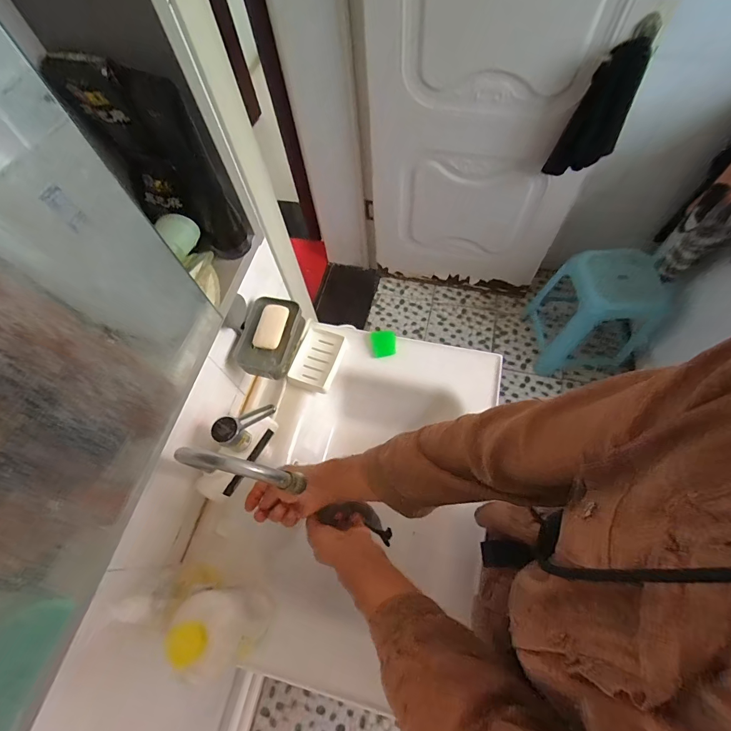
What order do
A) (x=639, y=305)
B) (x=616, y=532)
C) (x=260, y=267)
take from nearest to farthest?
(x=616, y=532), (x=260, y=267), (x=639, y=305)

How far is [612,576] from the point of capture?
19.2 cm

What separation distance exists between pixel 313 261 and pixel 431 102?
0.97 metres

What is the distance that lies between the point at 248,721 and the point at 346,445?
1014 mm

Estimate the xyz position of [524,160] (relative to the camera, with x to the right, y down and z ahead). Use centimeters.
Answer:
(52.5, -67.6, 121.7)

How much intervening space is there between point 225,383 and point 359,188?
3.794 feet

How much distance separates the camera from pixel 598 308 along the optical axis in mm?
1241

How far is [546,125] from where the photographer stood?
1.07 m

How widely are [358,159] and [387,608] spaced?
1.43 m

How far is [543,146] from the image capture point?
1.15 metres

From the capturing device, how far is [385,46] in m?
1.02

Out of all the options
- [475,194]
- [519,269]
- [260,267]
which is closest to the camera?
[260,267]

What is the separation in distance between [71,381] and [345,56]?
1.34 m

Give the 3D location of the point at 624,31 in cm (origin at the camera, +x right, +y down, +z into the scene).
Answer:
(73.5, -94.8, 104.8)

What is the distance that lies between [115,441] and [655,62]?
1443 millimetres

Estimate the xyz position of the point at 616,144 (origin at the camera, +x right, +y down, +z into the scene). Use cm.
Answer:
(81.2, -71.3, 119.0)

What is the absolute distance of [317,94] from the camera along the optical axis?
1309mm

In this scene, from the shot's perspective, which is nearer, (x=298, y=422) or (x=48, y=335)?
(x=48, y=335)

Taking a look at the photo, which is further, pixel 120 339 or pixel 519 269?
pixel 519 269

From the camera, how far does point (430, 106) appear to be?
111.7 centimetres

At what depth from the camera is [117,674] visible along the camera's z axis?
1.02 meters

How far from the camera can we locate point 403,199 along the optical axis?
139.5 centimetres
